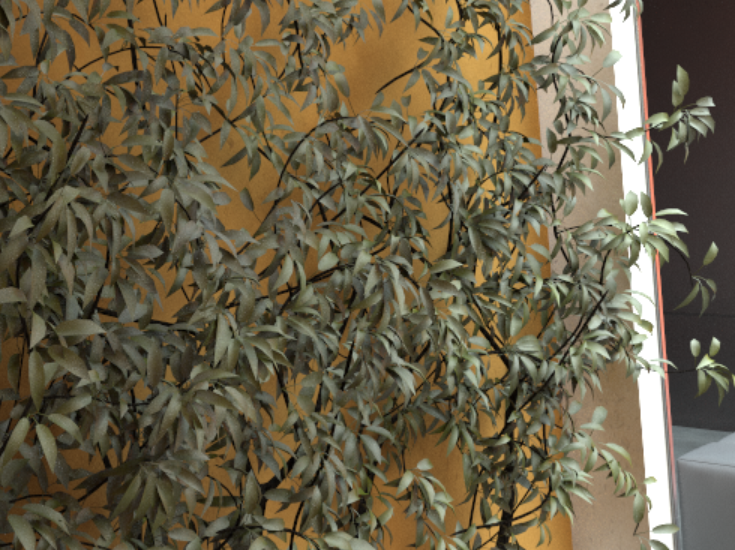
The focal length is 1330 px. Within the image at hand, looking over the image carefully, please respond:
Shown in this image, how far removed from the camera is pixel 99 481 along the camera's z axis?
239 centimetres

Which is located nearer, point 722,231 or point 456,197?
point 456,197

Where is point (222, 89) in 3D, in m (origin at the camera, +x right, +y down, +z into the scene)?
(-0.32, -0.41, 2.89)

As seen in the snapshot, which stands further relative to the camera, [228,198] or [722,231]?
[722,231]

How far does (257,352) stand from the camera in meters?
2.29

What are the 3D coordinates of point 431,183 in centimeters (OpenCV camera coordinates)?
(16, -24, 342)

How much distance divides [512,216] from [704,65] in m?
4.09

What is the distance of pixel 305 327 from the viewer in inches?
95.6

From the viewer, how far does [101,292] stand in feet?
7.39

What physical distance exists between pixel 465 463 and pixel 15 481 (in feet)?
4.05

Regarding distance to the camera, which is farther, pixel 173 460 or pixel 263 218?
pixel 263 218

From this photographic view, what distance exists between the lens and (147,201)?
8.99 feet

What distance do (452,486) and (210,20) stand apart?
1.39 m

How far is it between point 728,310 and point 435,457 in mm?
3935

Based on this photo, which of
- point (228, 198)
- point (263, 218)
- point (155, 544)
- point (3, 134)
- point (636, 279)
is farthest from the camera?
point (636, 279)

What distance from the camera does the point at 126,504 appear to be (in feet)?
6.78

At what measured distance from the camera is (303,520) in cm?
266

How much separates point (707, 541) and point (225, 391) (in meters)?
2.27

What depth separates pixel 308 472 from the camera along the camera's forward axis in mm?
2566

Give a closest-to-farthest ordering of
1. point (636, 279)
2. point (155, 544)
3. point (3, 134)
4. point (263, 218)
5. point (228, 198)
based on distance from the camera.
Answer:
point (3, 134), point (155, 544), point (228, 198), point (263, 218), point (636, 279)

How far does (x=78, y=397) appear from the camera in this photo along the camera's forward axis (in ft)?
6.63

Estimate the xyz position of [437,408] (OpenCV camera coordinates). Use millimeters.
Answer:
(166, 322, 3304)

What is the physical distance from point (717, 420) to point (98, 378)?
5.61 m
